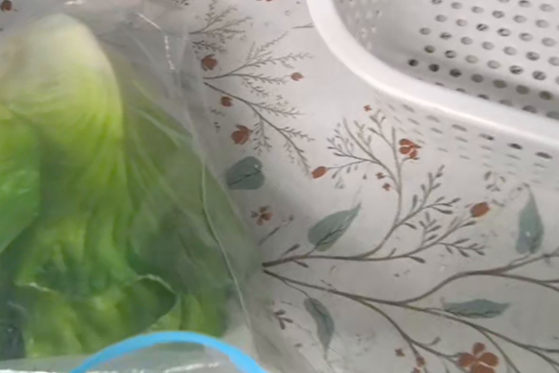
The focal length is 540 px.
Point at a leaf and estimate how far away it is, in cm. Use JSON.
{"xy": [328, 231], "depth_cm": 27.6}
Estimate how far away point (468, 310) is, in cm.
24.8
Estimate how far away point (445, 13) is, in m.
0.309
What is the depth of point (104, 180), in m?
0.208
